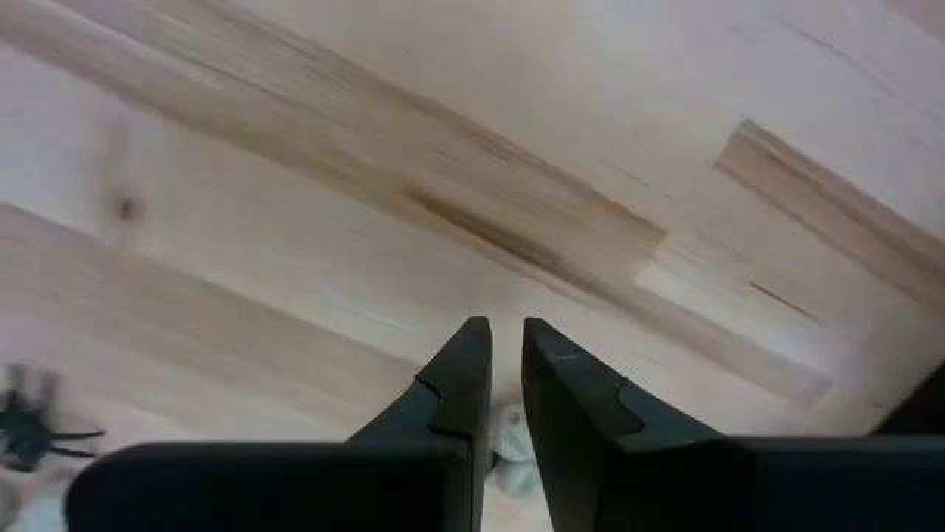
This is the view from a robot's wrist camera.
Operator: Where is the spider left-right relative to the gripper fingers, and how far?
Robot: 12.1 cm to the left
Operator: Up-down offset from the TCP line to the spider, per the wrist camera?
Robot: 2.7 cm down
